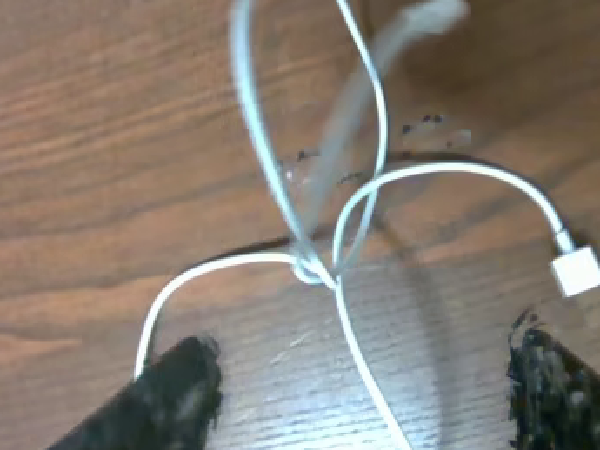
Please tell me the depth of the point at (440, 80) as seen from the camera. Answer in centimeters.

20.5

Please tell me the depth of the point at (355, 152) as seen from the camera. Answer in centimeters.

21.5

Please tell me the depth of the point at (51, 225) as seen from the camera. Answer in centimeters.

25.2

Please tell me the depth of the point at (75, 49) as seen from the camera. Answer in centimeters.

24.5

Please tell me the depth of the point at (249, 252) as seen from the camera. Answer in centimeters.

22.8

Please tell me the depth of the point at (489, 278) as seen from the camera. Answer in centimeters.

20.4

